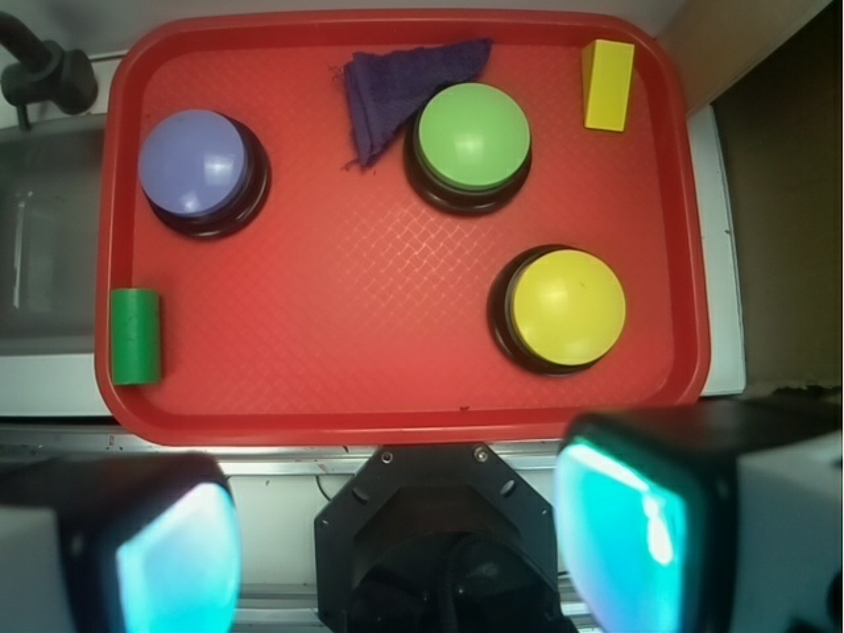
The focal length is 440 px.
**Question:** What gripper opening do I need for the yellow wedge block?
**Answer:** Somewhere near 3.4 centimeters.

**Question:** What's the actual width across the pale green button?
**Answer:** My estimate is 6.9 centimeters.

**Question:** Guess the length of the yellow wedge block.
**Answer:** Estimated 6.2 centimeters.

